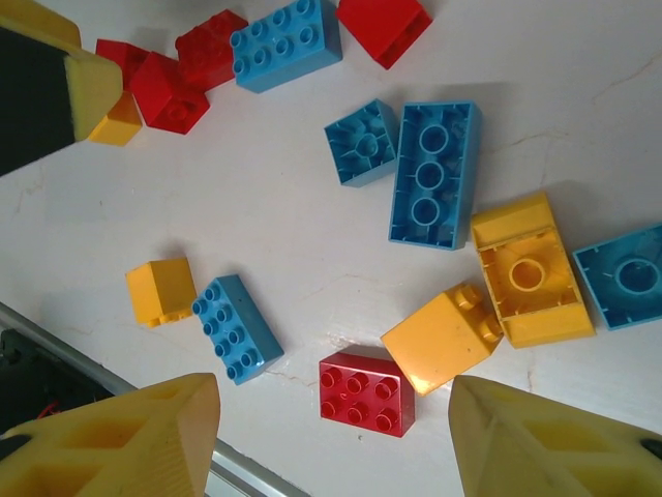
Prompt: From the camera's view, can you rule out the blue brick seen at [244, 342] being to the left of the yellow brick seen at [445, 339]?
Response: no

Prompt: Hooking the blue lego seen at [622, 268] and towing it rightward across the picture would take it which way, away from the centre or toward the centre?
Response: away from the centre

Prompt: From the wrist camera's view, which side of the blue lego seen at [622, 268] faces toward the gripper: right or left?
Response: left

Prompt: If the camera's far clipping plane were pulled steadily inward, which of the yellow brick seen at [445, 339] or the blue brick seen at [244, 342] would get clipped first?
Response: the blue brick

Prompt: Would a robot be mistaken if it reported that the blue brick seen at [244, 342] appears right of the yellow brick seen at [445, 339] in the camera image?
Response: yes

